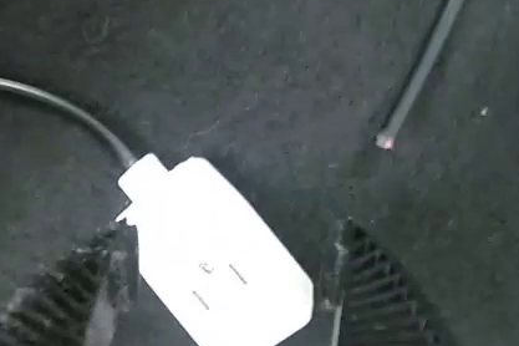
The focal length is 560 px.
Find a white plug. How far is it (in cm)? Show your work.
Position in the image: (215, 264)
Opposite edges: (135, 165), (279, 343)
Span in the image = √((279 − 135)² + (343 − 165)²) = 229 px
True span ≈ 5.8 cm
Distance = focal length × true span ÷ span in the image = 560 × 5.8 ÷ 229 = 14.2 cm
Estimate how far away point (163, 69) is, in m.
0.145
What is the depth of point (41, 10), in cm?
14.0
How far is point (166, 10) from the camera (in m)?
0.140
